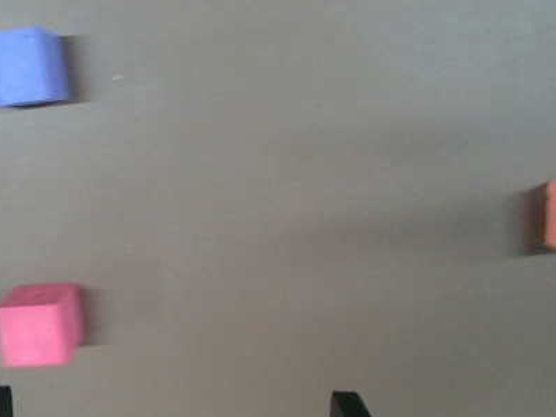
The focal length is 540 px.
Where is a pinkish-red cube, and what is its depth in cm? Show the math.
Position in the image: (36, 321)
Endpoints: (35, 285), (39, 364)
Size in the image = √((39 − 35)² + (364 − 285)²) = 79 px
Real size ≈ 7.7 cm
Depth = focal length × real size / size in the image = 540 × 7.7 / 79 = 52.6 cm
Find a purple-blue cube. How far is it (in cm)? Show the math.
Position in the image: (17, 66)
Endpoints: (12, 29), (23, 104)
Size in the image = √((23 − 12)² + (104 − 29)²) = 76 px
Real size ≈ 6.1 cm
Depth = focal length × real size / size in the image = 540 × 6.1 / 76 = 43.3 cm
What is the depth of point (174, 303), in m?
0.54
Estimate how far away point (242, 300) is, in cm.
54.2
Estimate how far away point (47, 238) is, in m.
0.53
